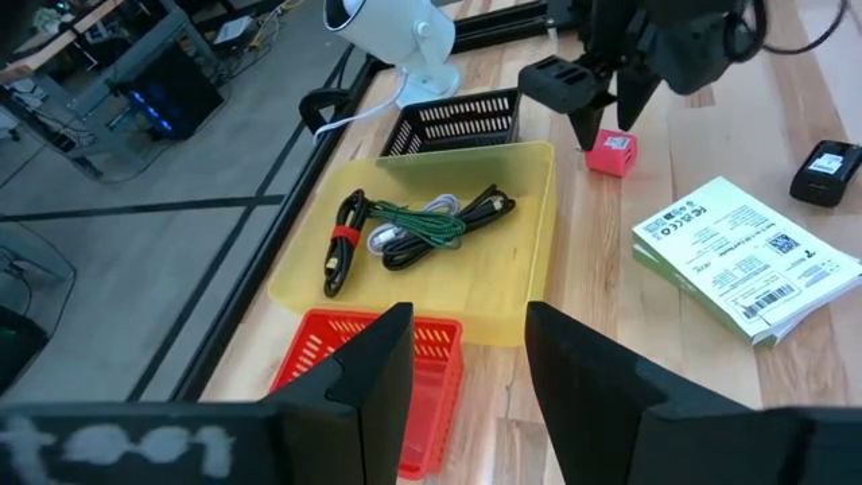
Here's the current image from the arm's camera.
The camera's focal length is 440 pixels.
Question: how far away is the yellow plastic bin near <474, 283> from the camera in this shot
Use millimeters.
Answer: 413 mm

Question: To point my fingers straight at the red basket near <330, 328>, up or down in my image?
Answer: down

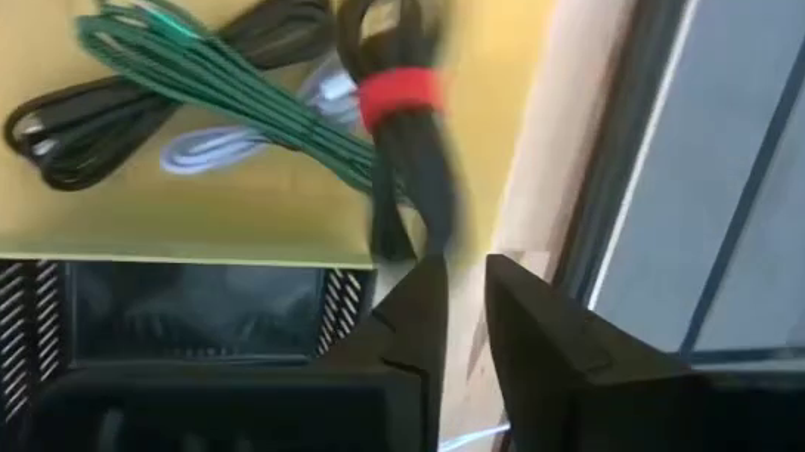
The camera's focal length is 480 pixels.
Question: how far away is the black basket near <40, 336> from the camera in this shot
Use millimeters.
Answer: 213 mm

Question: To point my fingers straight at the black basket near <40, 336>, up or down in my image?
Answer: down

